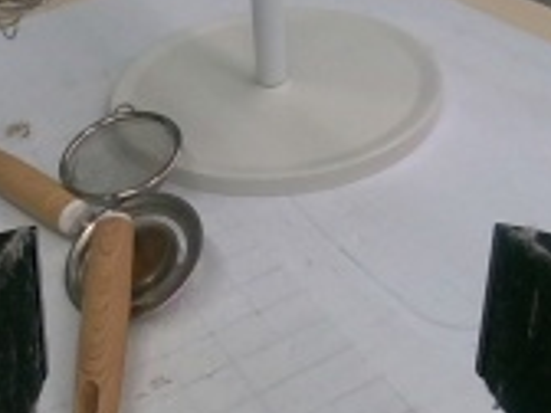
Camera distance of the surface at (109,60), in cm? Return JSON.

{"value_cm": 52.5}

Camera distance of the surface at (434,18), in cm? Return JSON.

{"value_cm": 54.0}

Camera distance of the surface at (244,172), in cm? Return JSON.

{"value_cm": 38.6}

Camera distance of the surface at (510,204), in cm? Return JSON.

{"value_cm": 36.9}

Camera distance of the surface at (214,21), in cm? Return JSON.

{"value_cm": 53.7}

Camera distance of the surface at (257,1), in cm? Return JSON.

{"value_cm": 42.2}

